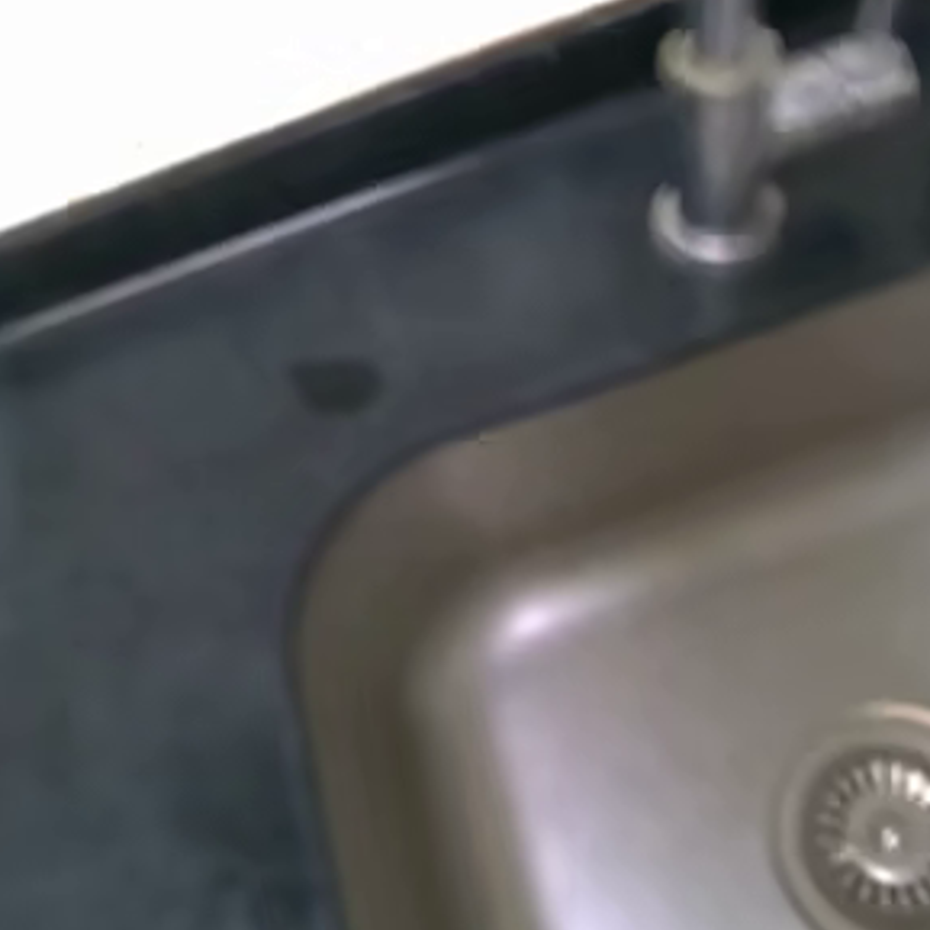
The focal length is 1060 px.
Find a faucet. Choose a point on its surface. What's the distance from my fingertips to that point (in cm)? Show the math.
Where the fingertips would meet: at (485, 727), depth ≈ 9.8 cm
Faucet: at (770, 107), depth ≈ 36.8 cm
Forward = object depth - fingertip depth = 36.8 - 9.8 = 27.0 cm
Right of the fingertips ≈ 10.1 cm
Down from the fingertips ≈ -13.7 cm
Total distance = sqrt(forward^2 + right^2 + down^2) = sqrt(27.0^2 + 10.1^2 + (-13.7)^2) = 31.9 cm
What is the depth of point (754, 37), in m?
0.353
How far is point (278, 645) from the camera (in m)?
0.396
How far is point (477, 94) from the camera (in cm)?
45.0
